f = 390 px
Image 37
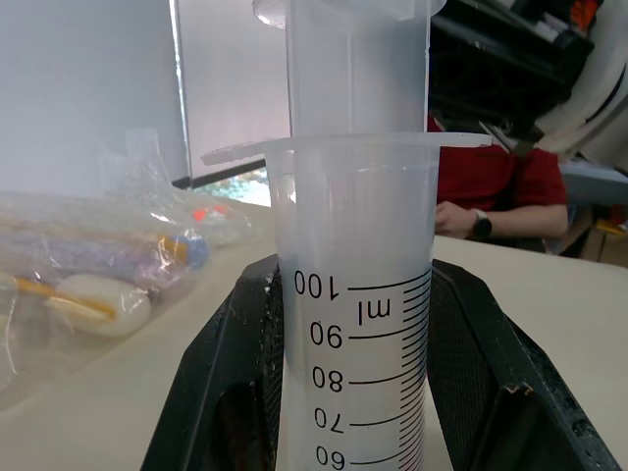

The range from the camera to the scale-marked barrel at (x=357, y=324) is 7.7 cm.
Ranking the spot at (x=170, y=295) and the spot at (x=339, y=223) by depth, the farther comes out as the spot at (x=170, y=295).
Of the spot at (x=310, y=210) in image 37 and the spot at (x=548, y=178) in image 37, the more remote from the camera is the spot at (x=548, y=178) in image 37.
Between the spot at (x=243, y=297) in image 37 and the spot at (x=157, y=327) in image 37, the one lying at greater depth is the spot at (x=157, y=327) in image 37.
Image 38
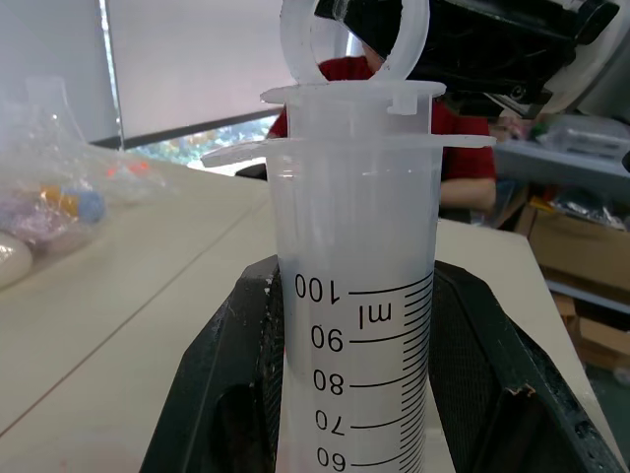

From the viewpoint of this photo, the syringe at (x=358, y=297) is 7.5 cm away.
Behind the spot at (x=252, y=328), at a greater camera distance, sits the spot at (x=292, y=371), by 2.2 cm.
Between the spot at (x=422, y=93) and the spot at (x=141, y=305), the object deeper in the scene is the spot at (x=141, y=305).
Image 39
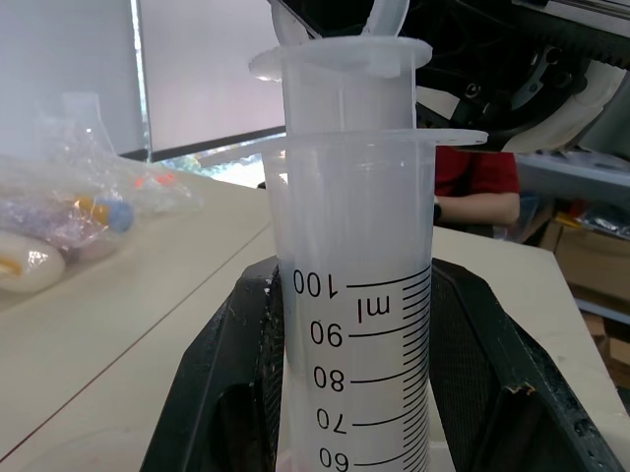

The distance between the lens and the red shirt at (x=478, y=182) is 92.9 cm.
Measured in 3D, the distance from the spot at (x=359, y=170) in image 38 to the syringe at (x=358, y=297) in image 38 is 2.4 cm.
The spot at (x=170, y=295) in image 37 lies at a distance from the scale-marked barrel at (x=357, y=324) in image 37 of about 31.3 cm.
